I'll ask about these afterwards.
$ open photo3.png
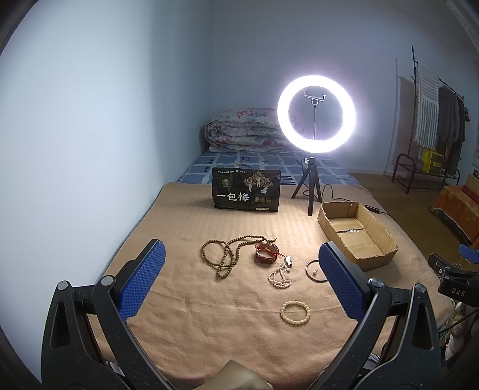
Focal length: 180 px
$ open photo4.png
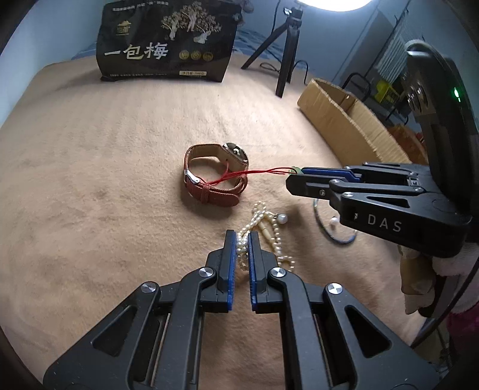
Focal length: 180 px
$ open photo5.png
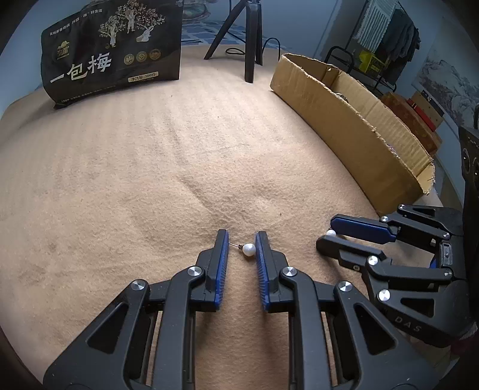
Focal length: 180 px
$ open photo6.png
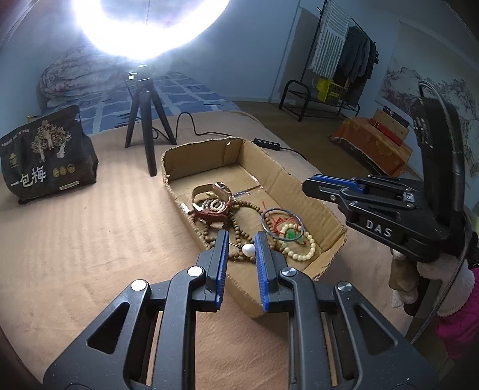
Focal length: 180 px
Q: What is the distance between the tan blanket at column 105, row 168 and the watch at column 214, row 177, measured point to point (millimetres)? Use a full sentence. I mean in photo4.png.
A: distance from the tan blanket at column 105, row 168 to the watch at column 214, row 177 is roughly 107 mm
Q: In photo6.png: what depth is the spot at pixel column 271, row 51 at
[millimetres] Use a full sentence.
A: The camera's distance to the spot at pixel column 271, row 51 comes out to 1537 mm.
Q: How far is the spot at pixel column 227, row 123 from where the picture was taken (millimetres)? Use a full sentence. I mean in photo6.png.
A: The z-distance from the camera to the spot at pixel column 227, row 123 is 526 mm.
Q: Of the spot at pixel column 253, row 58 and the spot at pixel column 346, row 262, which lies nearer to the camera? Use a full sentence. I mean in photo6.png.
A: In the depth comparison of the spot at pixel column 253, row 58 and the spot at pixel column 346, row 262, the closer one is the spot at pixel column 346, row 262.
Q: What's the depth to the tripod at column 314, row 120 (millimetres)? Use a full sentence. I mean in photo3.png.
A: The estimated depth of the tripod at column 314, row 120 from the camera is 539 mm.
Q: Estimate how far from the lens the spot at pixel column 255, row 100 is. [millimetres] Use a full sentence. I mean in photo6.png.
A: The z-distance from the camera to the spot at pixel column 255, row 100 is 1925 mm.
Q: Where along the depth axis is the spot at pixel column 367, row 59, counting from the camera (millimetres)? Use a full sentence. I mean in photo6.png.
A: The camera's distance to the spot at pixel column 367, row 59 comes out to 1353 mm.
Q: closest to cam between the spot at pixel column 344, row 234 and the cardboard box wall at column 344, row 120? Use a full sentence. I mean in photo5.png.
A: The spot at pixel column 344, row 234 and the cardboard box wall at column 344, row 120 differ in depth, and the closer of them is the spot at pixel column 344, row 234.
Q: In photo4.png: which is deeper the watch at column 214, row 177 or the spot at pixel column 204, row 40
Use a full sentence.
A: Comparing the spot at pixel column 204, row 40 and the watch at column 214, row 177, the more distant object is the spot at pixel column 204, row 40.
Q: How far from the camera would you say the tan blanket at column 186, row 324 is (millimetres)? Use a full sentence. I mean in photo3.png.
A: The camera is separated from the tan blanket at column 186, row 324 by 277 mm.
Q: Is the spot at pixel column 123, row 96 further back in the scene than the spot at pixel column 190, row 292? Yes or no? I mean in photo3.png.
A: Yes.
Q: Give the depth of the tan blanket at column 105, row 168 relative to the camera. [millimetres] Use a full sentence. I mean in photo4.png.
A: The z-distance from the camera to the tan blanket at column 105, row 168 is 138 mm.
